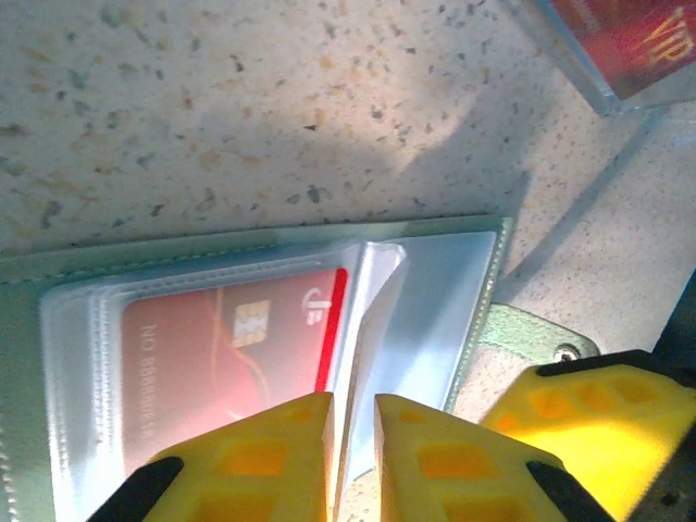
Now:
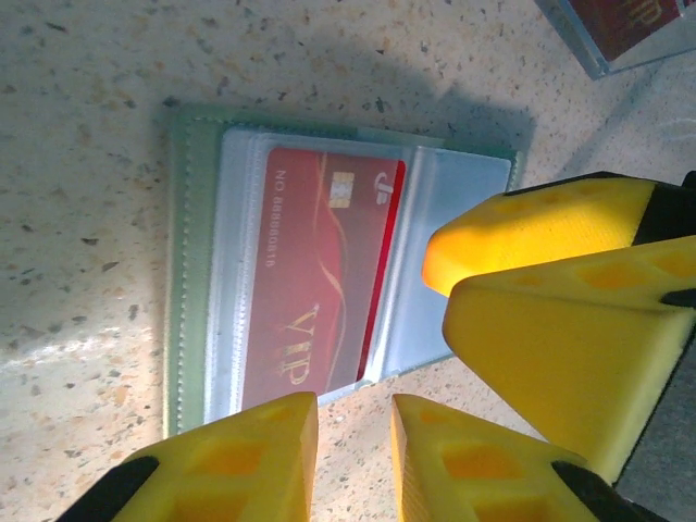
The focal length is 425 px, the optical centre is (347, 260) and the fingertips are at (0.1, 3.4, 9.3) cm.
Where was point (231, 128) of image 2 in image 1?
[54, 288]
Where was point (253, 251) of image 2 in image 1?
[118, 427]
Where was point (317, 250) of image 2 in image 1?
[221, 400]
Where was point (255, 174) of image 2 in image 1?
[103, 341]
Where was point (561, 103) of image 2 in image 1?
[562, 149]
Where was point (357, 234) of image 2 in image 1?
[280, 366]
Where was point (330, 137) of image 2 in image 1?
[228, 263]
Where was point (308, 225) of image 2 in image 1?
[202, 377]
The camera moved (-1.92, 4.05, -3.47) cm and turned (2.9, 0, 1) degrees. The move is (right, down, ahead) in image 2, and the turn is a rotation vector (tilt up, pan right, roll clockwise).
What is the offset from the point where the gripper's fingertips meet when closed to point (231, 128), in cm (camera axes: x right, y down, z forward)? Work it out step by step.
In image 1: (54, 288)
Lens distortion: small
Corrected for the turn = (54, 288) rotated by (-2.9, 0, -1) degrees = (53, 315)
Shift in y = 315 - 128 = 187 px
Pixels from centre = 315 - 260 = 55 px
Depth = (focal length · move down - pixels from centre · move ahead) / shift = (425 · 4.05 - 55 · (-3.47)) / 187 = (1721.25 - (-190.85)) / 187 = 1912.1 / 187 = 10.2 cm
Right of the camera = (x - centre x) · depth / focal length = (231 - 347) · 10.2 / 425 = -2.8 cm
Down from the camera = (y - centre y) · depth / focal length = (128 - 260) · 10.2 / 425 = -3.2 cm
From the fingertips = (right, down, depth) - fingertips = (-2.8, -3.2, 10.2) - (0.1, 3.4, 9.3) = (-2.9, -6.6, 0.9) cm
Would closing now pinch that exact spot? no
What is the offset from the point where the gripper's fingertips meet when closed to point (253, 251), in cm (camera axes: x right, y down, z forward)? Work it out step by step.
In image 1: (118, 427)
Lens distortion: small
Corrected for the turn = (118, 427) rotated by (-2.9, 0, -1) degrees = (116, 456)
Shift in y = 456 - 251 = 205 px
Pixels from centre = 456 - 260 = 196 px
Depth = (focal length · move down - pixels from centre · move ahead) / shift = (425 · 4.05 - 196 · (-3.47)) / 205 = (1721.25 - (-680.12)) / 205 = 2401.37 / 205 = 11.7 cm
Right of the camera = (x - centre x) · depth / focal length = (253 - 347) · 11.7 / 425 = -2.6 cm
Down from the camera = (y - centre y) · depth / focal length = (251 - 260) · 11.7 / 425 = -0.2 cm
From the fingertips = (right, down, depth) - fingertips = (-2.6, -0.2, 11.7) - (0.1, 3.4, 9.3) = (-2.7, -3.6, 2.4) cm
Would closing now pinch that exact spot? no
